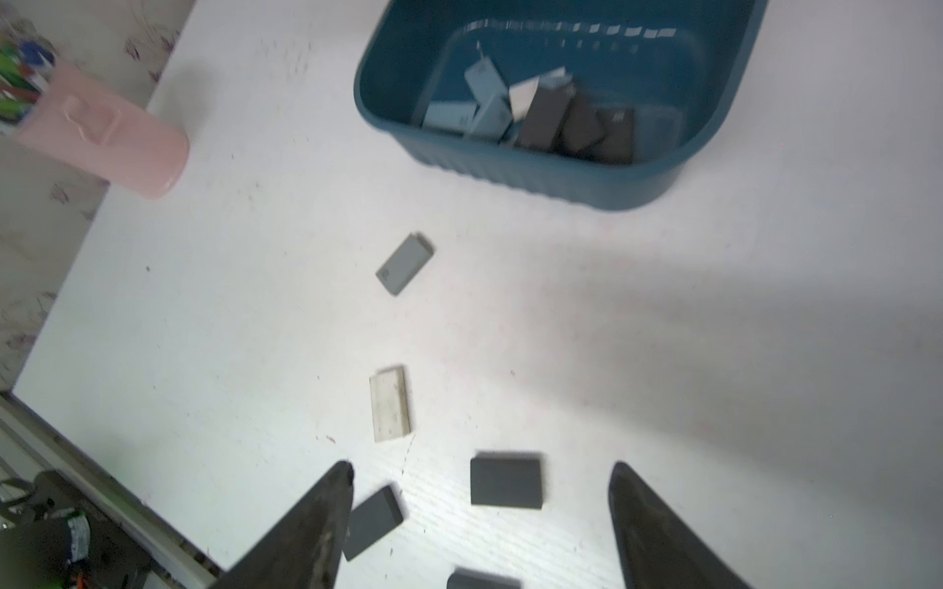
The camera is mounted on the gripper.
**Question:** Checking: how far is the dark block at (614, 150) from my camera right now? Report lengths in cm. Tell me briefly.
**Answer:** Depth: 22.6 cm.

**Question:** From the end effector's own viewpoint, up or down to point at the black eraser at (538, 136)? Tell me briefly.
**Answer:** Should be up.

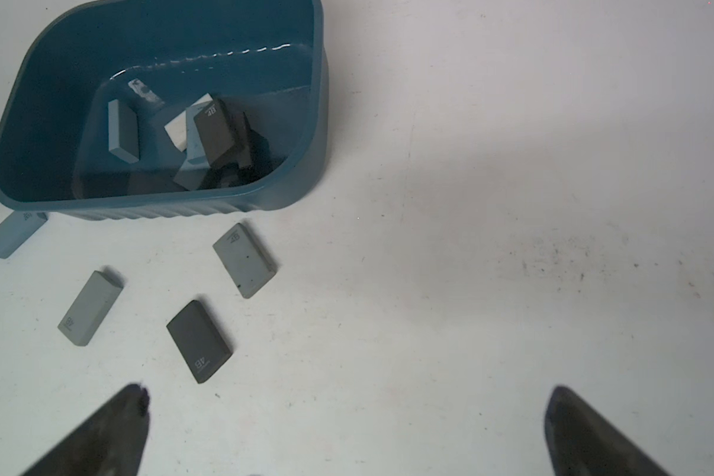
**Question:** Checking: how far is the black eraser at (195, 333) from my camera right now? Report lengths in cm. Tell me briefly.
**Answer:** Depth: 26.7 cm.

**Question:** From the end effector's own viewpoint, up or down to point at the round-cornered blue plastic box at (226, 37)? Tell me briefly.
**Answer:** Should be up.

